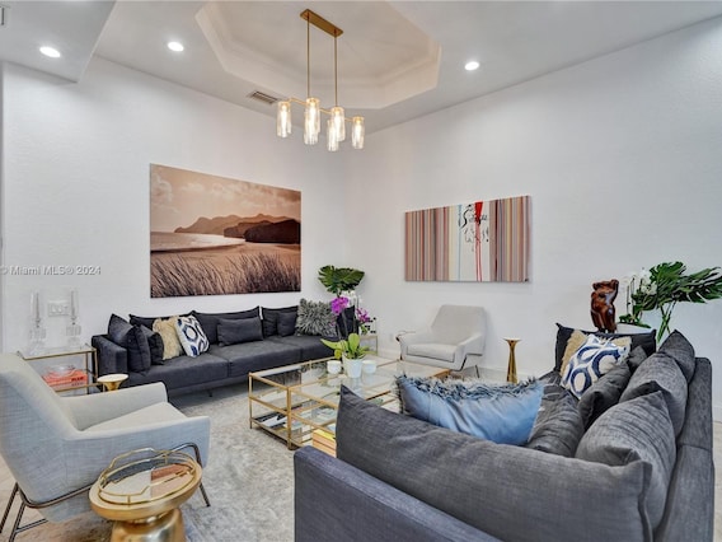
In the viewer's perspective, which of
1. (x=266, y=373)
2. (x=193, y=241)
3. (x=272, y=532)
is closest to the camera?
(x=272, y=532)

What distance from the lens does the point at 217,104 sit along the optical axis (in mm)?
4541

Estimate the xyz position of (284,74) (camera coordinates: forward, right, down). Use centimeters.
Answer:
(450, -94, -238)

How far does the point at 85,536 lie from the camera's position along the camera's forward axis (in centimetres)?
176

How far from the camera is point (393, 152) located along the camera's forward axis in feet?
18.2

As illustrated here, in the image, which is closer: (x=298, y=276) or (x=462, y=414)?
(x=462, y=414)

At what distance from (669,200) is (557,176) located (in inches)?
39.1

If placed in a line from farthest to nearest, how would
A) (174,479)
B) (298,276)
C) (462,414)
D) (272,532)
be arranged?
(298,276) > (272,532) > (174,479) > (462,414)

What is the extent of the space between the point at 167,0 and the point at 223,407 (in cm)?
345

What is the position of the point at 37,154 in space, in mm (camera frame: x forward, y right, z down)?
(3270, -2948, -1058)

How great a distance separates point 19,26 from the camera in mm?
2656

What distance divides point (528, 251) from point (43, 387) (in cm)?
433

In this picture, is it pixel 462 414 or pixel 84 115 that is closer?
pixel 462 414

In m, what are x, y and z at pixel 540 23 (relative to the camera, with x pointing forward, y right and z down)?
(3.31, 1.55, -2.14)

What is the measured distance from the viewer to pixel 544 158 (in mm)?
4243

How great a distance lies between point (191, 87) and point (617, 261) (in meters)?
4.94

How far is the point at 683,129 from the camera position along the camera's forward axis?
350 centimetres

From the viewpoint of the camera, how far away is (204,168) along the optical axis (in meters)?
4.40

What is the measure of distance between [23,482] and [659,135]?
5136 mm

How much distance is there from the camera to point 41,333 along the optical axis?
3185mm

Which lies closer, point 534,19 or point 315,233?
point 534,19

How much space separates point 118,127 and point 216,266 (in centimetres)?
176

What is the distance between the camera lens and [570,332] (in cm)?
311
